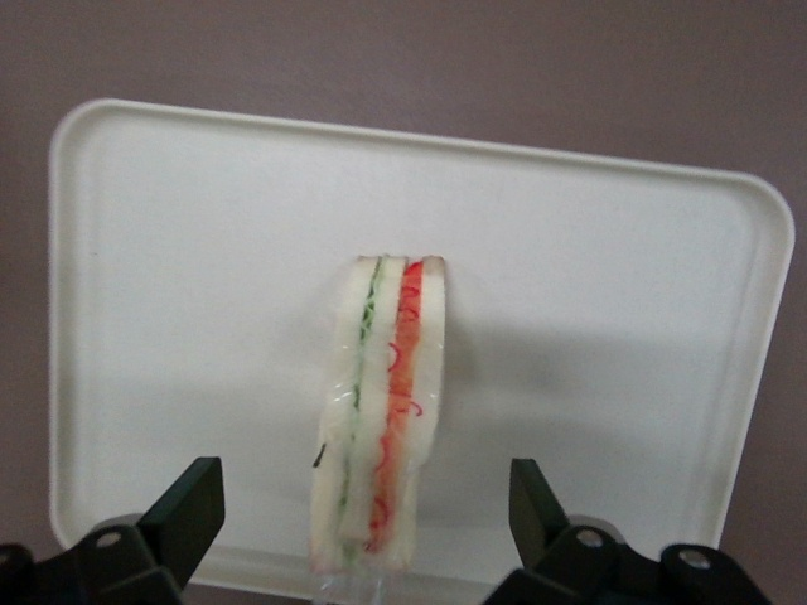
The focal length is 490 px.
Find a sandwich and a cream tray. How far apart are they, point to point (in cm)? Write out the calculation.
Sandwich: at (382, 411), depth ≈ 20.6 cm
Cream tray: at (177, 265), depth ≈ 26.9 cm
Gap across the image ≈ 13.5 cm
Depth gap = 26.9 − 20.6 = 6.3 cm
Straight-line distance = √(gap across the image² + depth gap²) = √(13.5² + 6.3²) = 14.9 cm
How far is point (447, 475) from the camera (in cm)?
28.1
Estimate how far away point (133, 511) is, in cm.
29.3
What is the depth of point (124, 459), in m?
0.288
